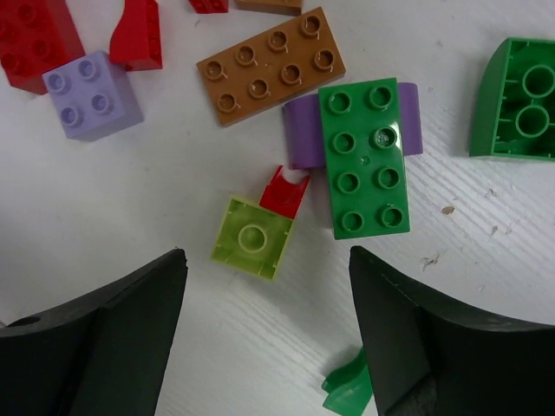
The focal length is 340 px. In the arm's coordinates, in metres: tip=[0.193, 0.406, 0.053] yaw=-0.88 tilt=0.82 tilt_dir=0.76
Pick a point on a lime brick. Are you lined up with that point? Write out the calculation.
Lime brick: at (253, 238)
Going straight down, the gripper lands at: (268, 252)
Error right in the picture ≈ -0.008 m
Error up in the picture ≈ 0.006 m
Picture right, in the arm's axes = (cos(yaw), sin(yaw)) = (cos(-0.88), sin(-0.88)) = (0.637, -0.771)
Picture up, in the arm's axes = (-sin(yaw), cos(yaw)) = (0.771, 0.637)
Move = error right · picture right + error up · picture up = -0.008 · (0.637, -0.771) + 0.006 · (0.771, 0.637) = (0.000, 0.010) m
Goal = tip + move = (0.193, 0.406) + (0.000, 0.010) = (0.193, 0.416) m
Distance to move = √(0.000² + 0.010²) = 0.010 m
Lined up (within 0.02 m)? 0.010 < 0.02, so yes
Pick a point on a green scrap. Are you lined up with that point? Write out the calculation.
Green scrap: at (347, 386)
Going straight down, the gripper lands at: (268, 252)
Error right in the picture ≈ 0.036 m
Error up in the picture ≈ -0.068 m
Picture right, in the arm's axes = (cos(yaw), sin(yaw)) = (cos(-0.88), sin(-0.88)) = (0.637, -0.771)
Picture up, in the arm's axes = (-sin(yaw), cos(yaw)) = (0.771, 0.637)
Move = error right · picture right + error up · picture up = 0.036 · (0.637, -0.771) + (-0.068) · (0.771, 0.637) = (-0.029, -0.071) m
Goal = tip + move = (0.193, 0.406) + (-0.029, -0.071) = (0.164, 0.335) m
Distance to move = √((-0.029)² + (-0.071)²) = 0.077 m
Lined up (within 0.02 m)? 0.077 ≥ 0.02, so no
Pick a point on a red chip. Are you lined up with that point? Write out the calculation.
Red chip: at (285, 191)
Going straight down, the gripper lands at: (268, 252)
Error right in the picture ≈ 0.007 m
Error up in the picture ≈ 0.028 m
Picture right, in the arm's axes = (cos(yaw), sin(yaw)) = (cos(-0.88), sin(-0.88)) = (0.637, -0.771)
Picture up, in the arm's axes = (-sin(yaw), cos(yaw)) = (0.771, 0.637)
Move = error right · picture right + error up · picture up = 0.007 · (0.637, -0.771) + 0.028 · (0.771, 0.637) = (0.026, 0.012) m
Goal = tip + move = (0.193, 0.406) + (0.026, 0.012) = (0.219, 0.418) m
Distance to move = √(0.026² + 0.012²) = 0.029 m
Lined up (within 0.02 m)? 0.029 ≥ 0.02, so no
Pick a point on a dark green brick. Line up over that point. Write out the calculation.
Dark green brick: at (364, 156)
Going straight down, the gripper lands at: (268, 252)
Error right in the picture ≈ 0.041 m
Error up in the picture ≈ 0.042 m
Picture right, in the arm's axes = (cos(yaw), sin(yaw)) = (cos(-0.88), sin(-0.88)) = (0.637, -0.771)
Picture up, in the arm's axes = (-sin(yaw), cos(yaw)) = (0.771, 0.637)
Move = error right · picture right + error up · picture up = 0.041 · (0.637, -0.771) + 0.042 · (0.771, 0.637) = (0.058, -0.005) m
Goal = tip + move = (0.193, 0.406) + (0.058, -0.005) = (0.251, 0.401) m
Distance to move = √(0.058² + (-0.005)²) = 0.058 m
Lined up already (within 0.02 m)? 0.058 ≥ 0.02, so no
